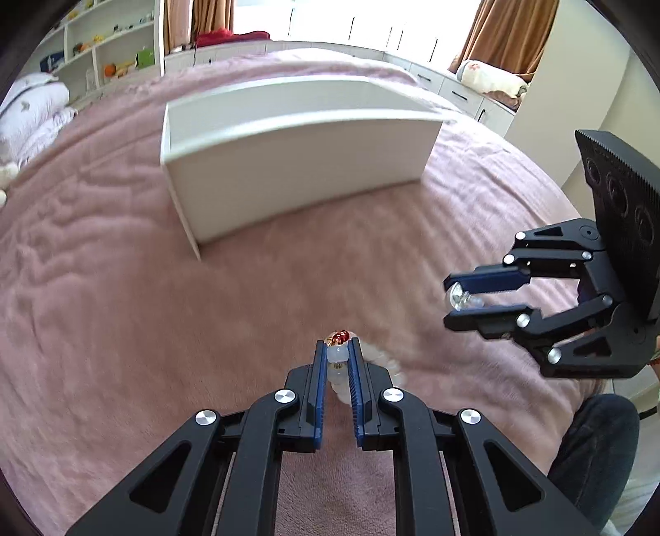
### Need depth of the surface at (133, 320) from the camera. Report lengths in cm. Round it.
15

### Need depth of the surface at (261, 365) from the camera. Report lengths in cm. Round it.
15

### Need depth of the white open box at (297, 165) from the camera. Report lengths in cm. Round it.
19

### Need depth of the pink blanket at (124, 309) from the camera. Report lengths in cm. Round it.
16

